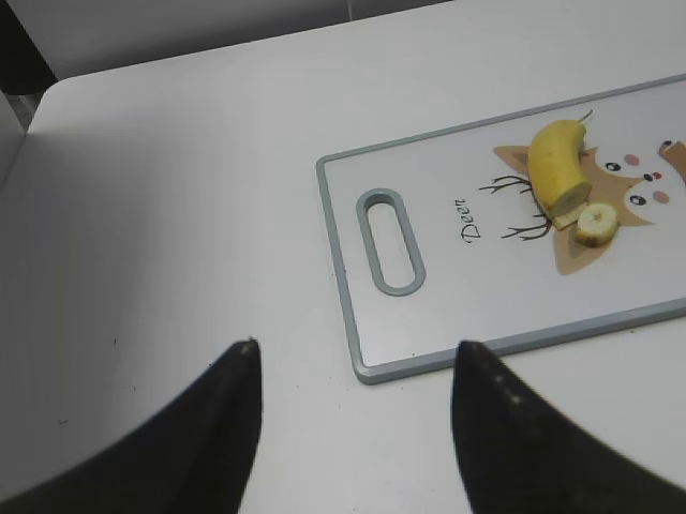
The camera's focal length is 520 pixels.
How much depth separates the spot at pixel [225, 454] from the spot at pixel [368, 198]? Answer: 34.5 centimeters
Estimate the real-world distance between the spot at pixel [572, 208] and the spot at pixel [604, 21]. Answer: 28.4 centimeters
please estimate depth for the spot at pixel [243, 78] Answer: 57.7 centimeters
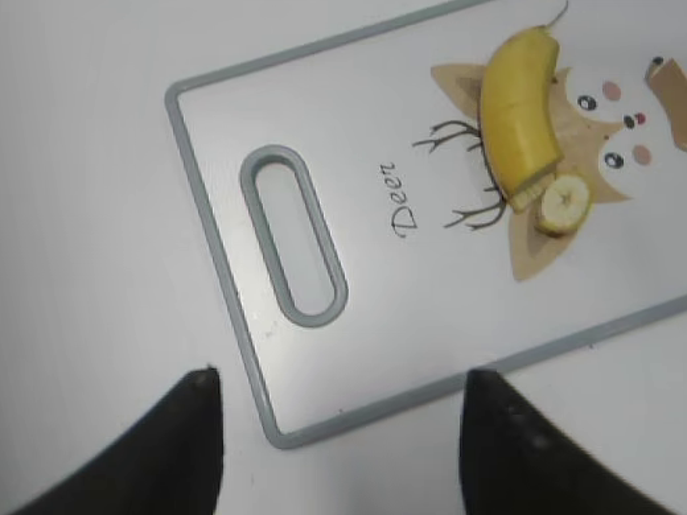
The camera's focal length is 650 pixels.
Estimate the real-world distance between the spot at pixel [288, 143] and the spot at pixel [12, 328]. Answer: 18.1 centimeters
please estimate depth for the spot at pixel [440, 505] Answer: 34.5 centimeters
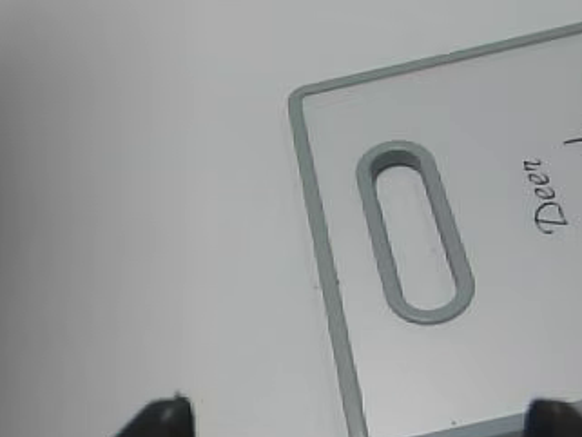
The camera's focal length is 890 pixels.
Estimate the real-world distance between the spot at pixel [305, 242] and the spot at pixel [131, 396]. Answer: 10.5 centimeters
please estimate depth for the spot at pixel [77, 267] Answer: 42.9 centimeters
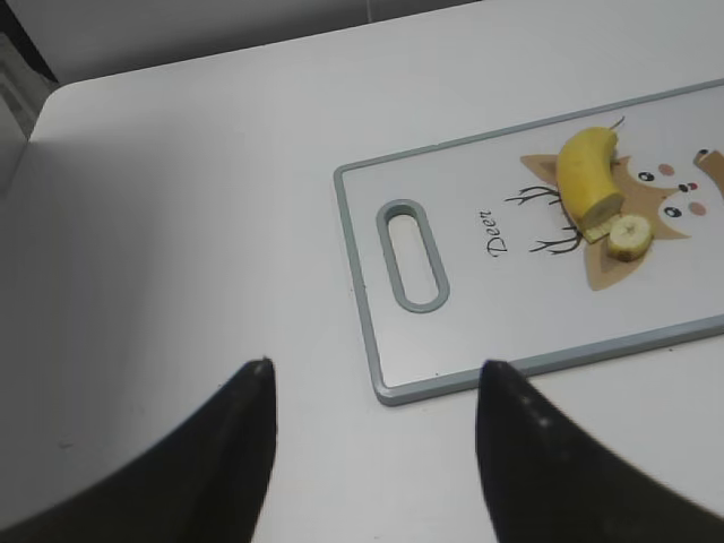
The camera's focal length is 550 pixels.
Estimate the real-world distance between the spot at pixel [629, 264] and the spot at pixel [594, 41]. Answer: 28.0 centimeters
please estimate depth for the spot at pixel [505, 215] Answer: 41.8 centimeters
